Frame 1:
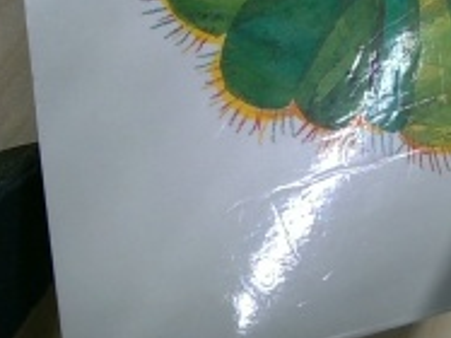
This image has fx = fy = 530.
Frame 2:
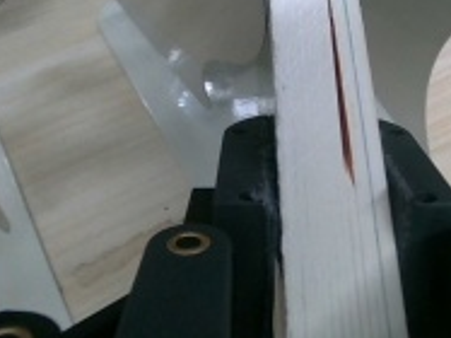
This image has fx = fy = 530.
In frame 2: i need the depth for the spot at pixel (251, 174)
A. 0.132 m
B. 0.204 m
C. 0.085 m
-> C. 0.085 m
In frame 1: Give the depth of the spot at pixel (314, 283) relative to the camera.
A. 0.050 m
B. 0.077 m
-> B. 0.077 m
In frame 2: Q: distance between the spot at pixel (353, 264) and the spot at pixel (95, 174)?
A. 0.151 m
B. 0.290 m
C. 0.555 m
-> A. 0.151 m
